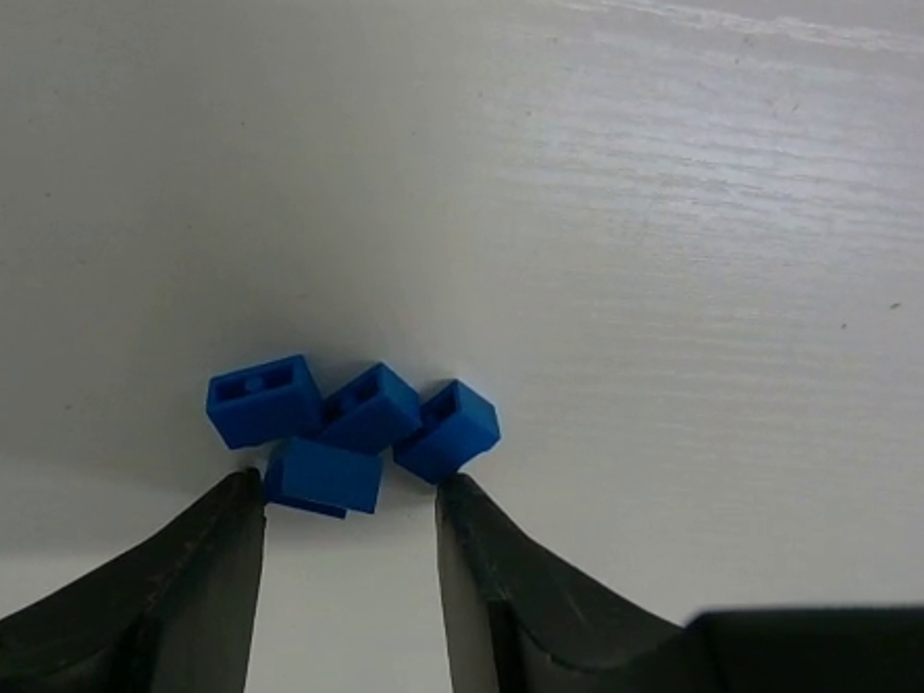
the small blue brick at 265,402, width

roughly 0.012 meters

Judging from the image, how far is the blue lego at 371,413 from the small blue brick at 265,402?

roughly 0.017 meters

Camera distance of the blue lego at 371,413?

roughly 0.129 meters

